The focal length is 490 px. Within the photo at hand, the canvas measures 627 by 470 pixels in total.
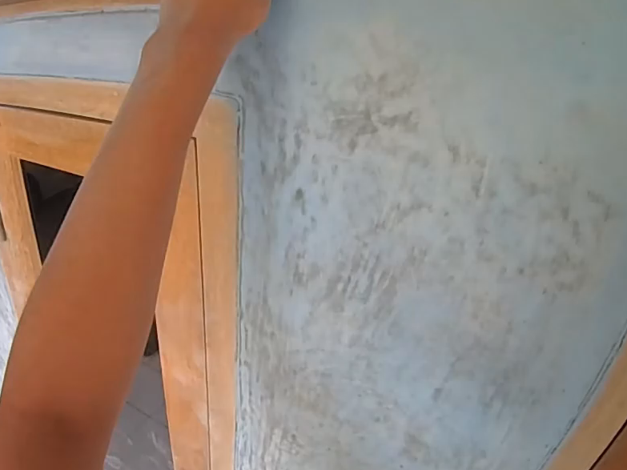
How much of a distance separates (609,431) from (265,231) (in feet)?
1.154

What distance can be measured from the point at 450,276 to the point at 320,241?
109 mm

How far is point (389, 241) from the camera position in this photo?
1.231ft

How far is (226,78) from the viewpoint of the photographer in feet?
1.252

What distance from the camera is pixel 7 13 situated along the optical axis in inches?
18.12

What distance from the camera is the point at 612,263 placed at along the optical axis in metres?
0.297

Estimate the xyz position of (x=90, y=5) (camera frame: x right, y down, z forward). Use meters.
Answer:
(-0.204, -0.231, 0.407)

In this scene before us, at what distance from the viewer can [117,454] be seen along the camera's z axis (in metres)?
0.850

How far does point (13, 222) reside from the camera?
0.629m

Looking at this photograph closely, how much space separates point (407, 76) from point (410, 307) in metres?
0.179

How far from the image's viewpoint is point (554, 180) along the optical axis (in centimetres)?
29.8

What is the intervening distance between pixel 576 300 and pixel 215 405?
0.443m

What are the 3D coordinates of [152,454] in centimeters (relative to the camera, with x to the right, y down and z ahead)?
(-27.2, 38.3, 76.6)

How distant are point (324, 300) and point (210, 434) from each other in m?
0.325

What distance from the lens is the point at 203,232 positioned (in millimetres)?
466

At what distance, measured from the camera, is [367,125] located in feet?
1.130

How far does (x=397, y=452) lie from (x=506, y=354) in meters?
0.173

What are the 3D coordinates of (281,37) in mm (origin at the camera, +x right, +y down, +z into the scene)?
(-19, -147, 346)
